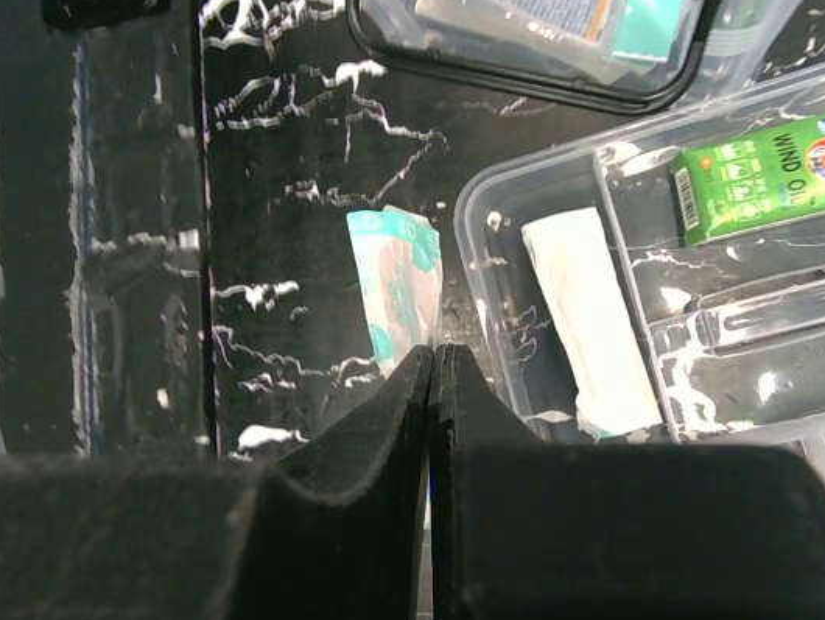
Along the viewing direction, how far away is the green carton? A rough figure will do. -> 8 in
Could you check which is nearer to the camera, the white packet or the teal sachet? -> The teal sachet
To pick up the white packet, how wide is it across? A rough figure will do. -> 1 in
